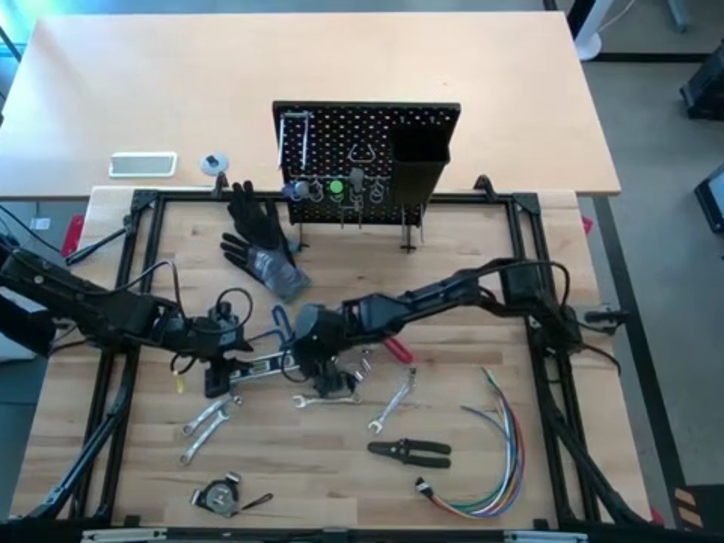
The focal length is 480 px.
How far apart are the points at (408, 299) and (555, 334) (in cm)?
31.5
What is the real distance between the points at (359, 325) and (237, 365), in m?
0.250
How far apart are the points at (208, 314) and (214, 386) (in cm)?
15.7
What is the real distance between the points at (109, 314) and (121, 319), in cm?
1.9
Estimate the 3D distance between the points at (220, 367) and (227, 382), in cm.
3.5
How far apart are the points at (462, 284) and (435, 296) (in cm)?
4.9
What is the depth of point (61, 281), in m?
0.728
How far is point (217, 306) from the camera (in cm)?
93.0
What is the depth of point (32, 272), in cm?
70.9
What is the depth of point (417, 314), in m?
0.784
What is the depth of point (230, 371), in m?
0.881
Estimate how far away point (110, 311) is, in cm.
75.8
